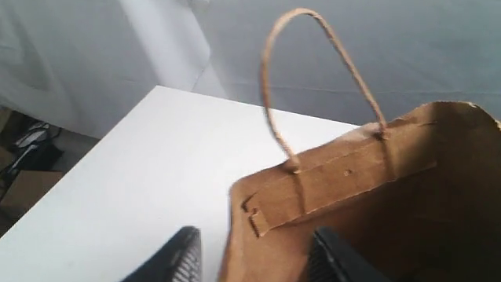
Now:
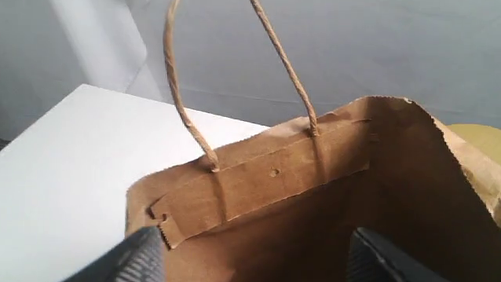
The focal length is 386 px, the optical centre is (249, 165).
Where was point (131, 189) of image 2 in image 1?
[231, 189]
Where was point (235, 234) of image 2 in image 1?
[311, 224]
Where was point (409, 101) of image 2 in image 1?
[474, 106]
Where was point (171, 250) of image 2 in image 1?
[260, 237]
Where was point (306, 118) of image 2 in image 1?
[375, 123]
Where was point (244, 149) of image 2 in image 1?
[322, 153]
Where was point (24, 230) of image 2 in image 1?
[119, 219]
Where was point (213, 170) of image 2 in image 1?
[295, 171]
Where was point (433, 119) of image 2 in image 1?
[497, 123]
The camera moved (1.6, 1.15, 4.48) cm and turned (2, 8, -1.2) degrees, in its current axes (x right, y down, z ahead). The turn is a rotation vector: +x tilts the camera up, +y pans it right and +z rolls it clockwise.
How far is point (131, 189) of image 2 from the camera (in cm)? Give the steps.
Match in image 1: (231, 189)
Lens distortion: small
Without the rotation = (231, 189) rotated by (-2, -8, 1.2) degrees = (175, 202)
Disparity in x = 175 - 131 = 44 px
Pixels from centre = 175 - 249 = -74 px
Depth = (focal length * move right - pixels from centre * move ahead) / disparity = (386 * 1.6 - (-74) * 4.48) / 44 = (617.6 - (-331.52)) / 44 = 949.12 / 44 = 21.6 cm
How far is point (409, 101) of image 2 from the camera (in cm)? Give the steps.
Match in image 1: (474, 106)
Lens distortion: small
Without the rotation = (474, 106) rotated by (-2, -8, 1.2) degrees = (407, 127)
Disparity in y = 127 - 101 = 26 px
Pixels from centre = 127 - 165 = -38 px
Depth = (focal length * move down - pixels from centre * move ahead) / disparity = (386 * 1.15 - (-38) * 4.48) / 26 = (443.9 - (-170.24)) / 26 = 614.14 / 26 = 23.6 cm
